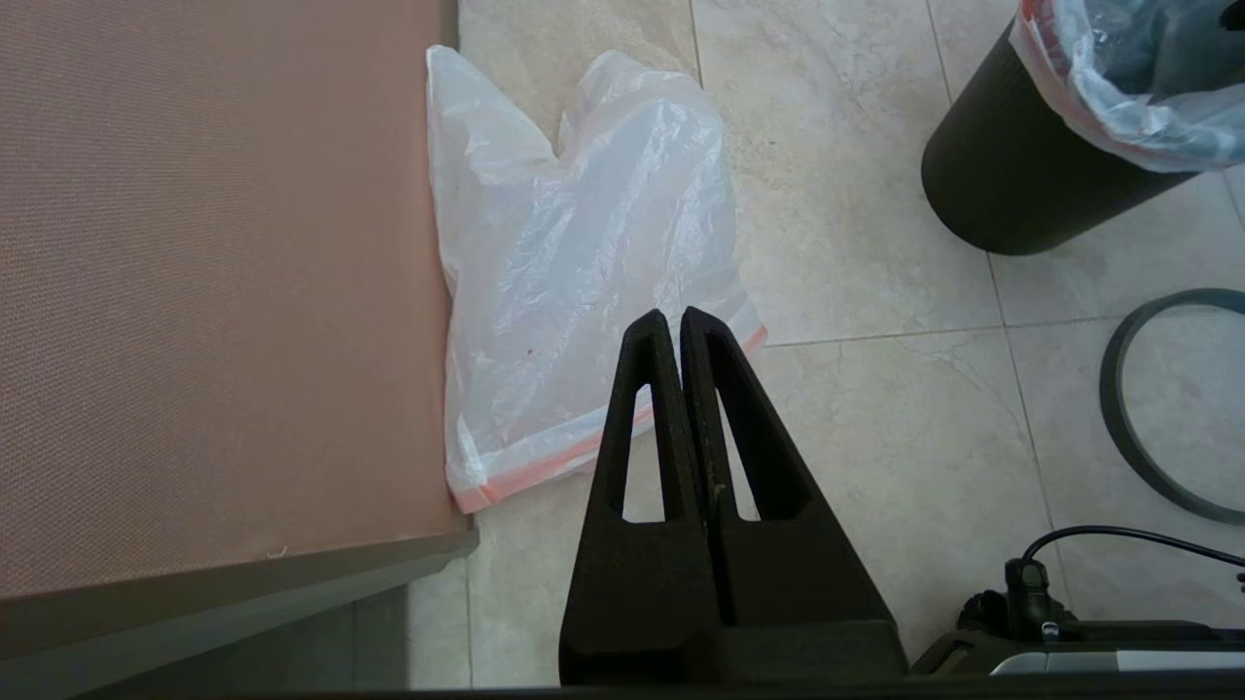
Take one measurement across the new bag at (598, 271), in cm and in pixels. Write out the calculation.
True size: about 27.2 cm
Edges: (446, 280), (736, 264)
Size in pixels = sqrt((736 - 446)^2 + (280 - 264)^2) = 290 px
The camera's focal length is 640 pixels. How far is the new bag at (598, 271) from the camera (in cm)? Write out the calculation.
Distance = focal length * true size / size in pixels = 640 * 27.2 / 290 = 60.0 cm
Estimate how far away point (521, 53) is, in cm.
80.8
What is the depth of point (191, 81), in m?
0.276
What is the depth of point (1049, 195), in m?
0.586
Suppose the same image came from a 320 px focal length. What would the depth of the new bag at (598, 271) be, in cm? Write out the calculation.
Distance = focal length * true size / size in pixels = 320 * 27.2 / 290 = 30.0 cm
